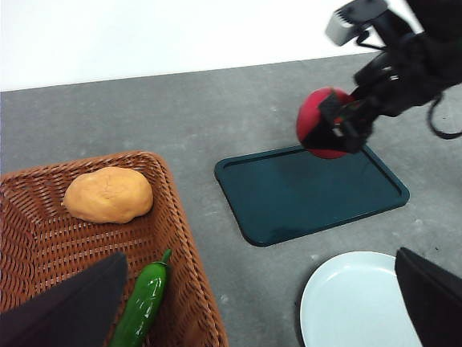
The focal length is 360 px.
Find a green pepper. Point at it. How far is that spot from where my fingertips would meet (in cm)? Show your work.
Where the fingertips would meet: at (265, 259), depth ≈ 12.3 cm
Green pepper: at (141, 310), depth ≈ 34.4 cm
Ahead = object depth - fingertip depth = 34.4 - 12.3 = 22.1 cm
Right of the fingertips ≈ -11.5 cm
Down from the fingertips ≈ 10.0 cm
Straight-line distance = √(ahead² + right² + down²) = √(22.1² + (-11.5)² + 10.0²) = 26.8 cm
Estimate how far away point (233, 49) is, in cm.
77.0
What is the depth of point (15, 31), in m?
0.585
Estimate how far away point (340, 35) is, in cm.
36.9
